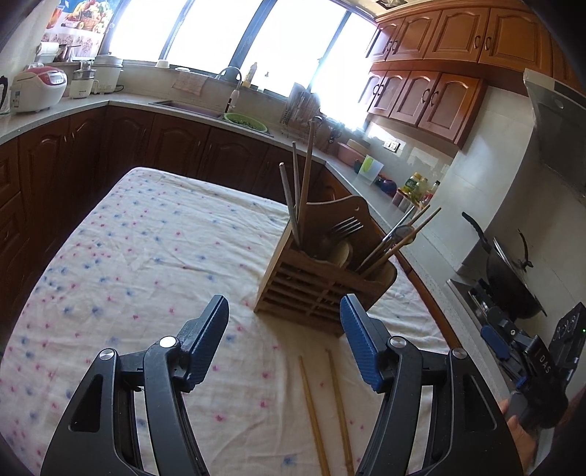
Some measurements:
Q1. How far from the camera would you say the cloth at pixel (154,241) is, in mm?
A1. about 316 mm

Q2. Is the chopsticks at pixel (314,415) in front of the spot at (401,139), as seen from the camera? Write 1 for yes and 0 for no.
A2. 1

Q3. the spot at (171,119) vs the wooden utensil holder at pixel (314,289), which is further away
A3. the spot at (171,119)

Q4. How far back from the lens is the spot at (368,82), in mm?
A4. about 1463 mm

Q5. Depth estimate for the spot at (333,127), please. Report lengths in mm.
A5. about 1571 mm

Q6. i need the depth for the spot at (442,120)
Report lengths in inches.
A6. about 31.8 in

